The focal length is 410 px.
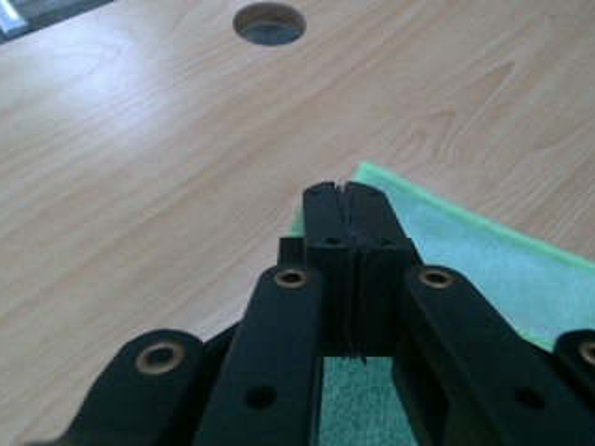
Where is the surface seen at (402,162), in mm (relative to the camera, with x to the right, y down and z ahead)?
(57, -32, 215)

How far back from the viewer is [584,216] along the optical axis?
20.1cm

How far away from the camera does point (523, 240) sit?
19.2 centimetres

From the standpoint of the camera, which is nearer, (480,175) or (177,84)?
(480,175)

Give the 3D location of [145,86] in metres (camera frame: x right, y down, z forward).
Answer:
(-0.088, -0.080, 0.238)

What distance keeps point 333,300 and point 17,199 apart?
17.7cm

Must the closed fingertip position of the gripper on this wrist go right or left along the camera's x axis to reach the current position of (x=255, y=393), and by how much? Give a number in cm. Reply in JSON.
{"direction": "left", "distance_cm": 2.0}

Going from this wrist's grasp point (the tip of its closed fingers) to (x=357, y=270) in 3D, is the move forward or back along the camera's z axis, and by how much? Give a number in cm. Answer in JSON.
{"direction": "back", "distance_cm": 2.0}

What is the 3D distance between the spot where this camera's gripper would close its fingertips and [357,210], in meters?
0.007

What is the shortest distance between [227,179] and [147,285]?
6.4 centimetres

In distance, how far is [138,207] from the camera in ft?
0.640

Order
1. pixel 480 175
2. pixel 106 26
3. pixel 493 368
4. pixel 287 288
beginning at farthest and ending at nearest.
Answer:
pixel 106 26 > pixel 480 175 > pixel 287 288 > pixel 493 368

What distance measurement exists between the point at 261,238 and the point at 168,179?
58 mm

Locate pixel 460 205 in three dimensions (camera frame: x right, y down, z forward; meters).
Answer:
(0.083, -0.009, 0.202)

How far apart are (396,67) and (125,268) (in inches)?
7.82

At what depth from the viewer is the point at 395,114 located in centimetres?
23.4

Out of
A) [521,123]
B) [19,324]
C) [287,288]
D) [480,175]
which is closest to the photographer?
[287,288]

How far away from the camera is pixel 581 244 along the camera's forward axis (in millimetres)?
193

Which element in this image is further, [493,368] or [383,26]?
[383,26]

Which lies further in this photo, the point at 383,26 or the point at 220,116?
the point at 383,26

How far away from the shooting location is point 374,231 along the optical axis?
0.320 ft

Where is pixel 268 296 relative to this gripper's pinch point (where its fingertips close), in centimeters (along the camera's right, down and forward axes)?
(-2.0, 1.2, -3.6)

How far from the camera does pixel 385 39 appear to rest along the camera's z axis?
0.271 metres

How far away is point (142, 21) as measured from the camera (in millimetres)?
270

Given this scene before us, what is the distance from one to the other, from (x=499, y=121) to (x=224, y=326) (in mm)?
194

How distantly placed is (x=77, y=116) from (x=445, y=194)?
202 mm

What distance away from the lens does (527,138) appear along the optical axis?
22.9 cm
